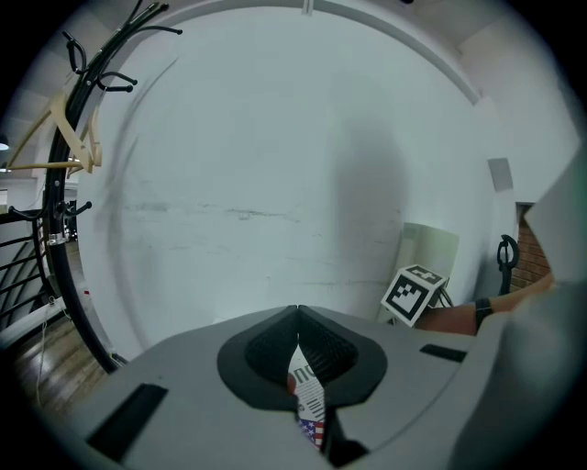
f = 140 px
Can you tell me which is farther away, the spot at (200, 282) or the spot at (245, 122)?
The spot at (200, 282) is more distant.
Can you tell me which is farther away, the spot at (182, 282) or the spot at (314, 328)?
The spot at (182, 282) is more distant.
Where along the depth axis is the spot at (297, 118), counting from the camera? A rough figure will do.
Looks like 269 mm.
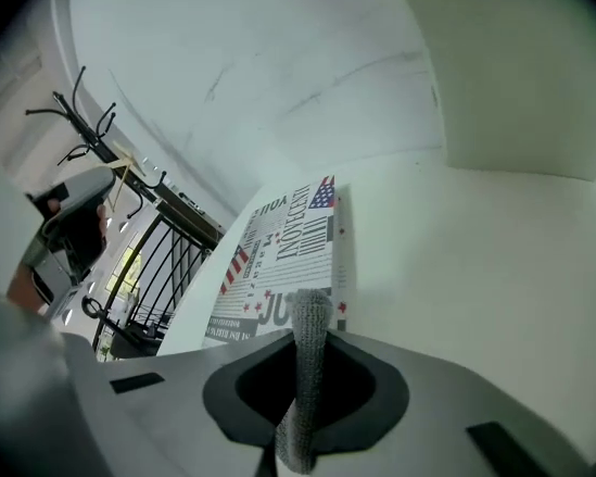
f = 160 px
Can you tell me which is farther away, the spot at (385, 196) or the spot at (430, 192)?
The spot at (385, 196) is more distant.
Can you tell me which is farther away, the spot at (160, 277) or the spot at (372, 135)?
The spot at (160, 277) is more distant.
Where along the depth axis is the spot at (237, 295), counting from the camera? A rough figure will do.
Looks like 188 mm.
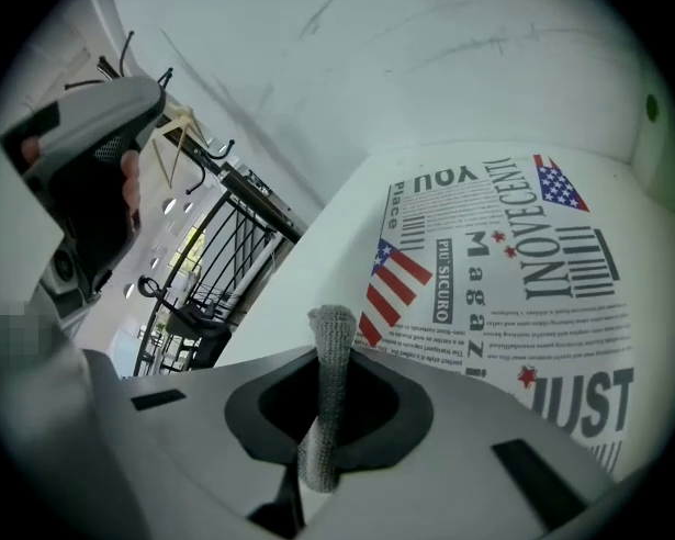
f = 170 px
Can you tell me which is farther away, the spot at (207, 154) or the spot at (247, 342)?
The spot at (207, 154) is more distant.
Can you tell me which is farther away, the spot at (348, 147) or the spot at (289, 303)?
The spot at (348, 147) is more distant.
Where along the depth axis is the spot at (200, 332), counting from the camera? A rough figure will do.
Looks like 1059 mm.
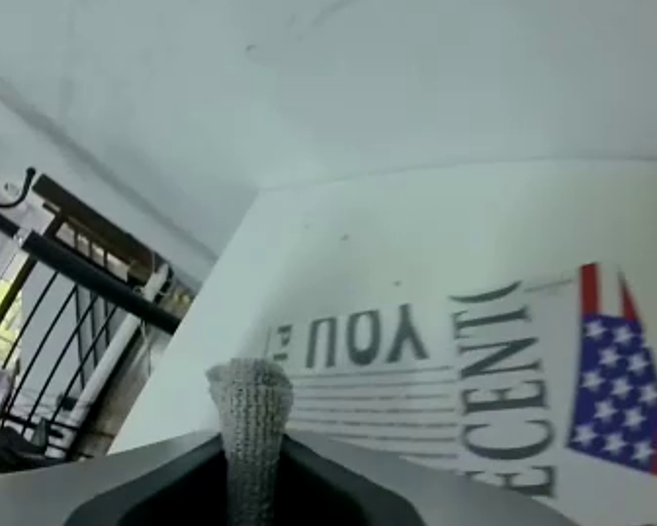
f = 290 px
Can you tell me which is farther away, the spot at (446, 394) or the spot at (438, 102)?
The spot at (438, 102) is more distant.
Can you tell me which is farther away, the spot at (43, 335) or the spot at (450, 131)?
The spot at (43, 335) is more distant.
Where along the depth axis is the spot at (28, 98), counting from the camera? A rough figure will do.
Looks like 336 mm.
